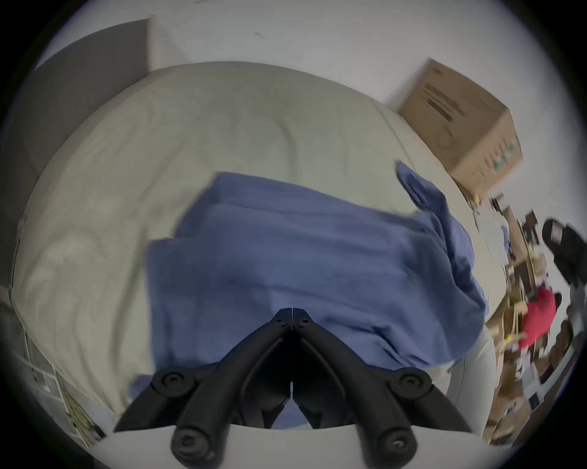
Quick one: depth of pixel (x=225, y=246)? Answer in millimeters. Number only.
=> 144
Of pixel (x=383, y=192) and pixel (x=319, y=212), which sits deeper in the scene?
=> pixel (x=383, y=192)
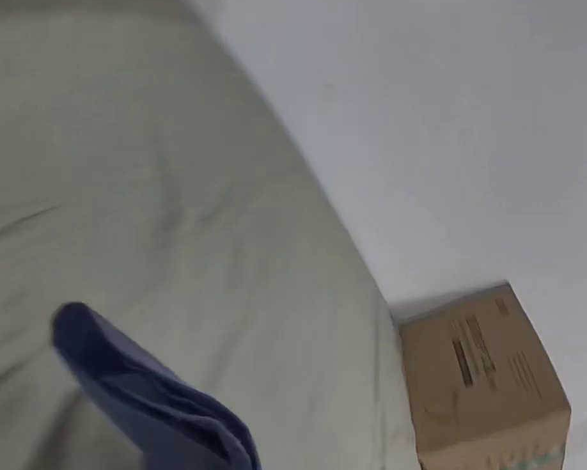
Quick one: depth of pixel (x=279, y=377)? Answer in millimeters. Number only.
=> 392
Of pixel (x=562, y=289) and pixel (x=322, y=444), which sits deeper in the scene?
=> pixel (x=562, y=289)
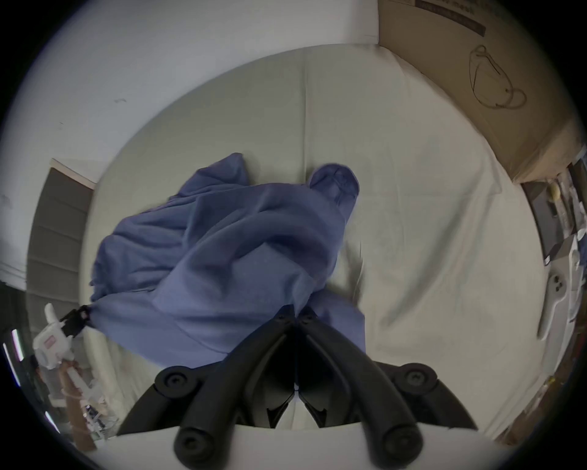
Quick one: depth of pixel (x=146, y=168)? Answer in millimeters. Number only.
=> 289
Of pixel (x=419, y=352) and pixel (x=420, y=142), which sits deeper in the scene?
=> pixel (x=420, y=142)
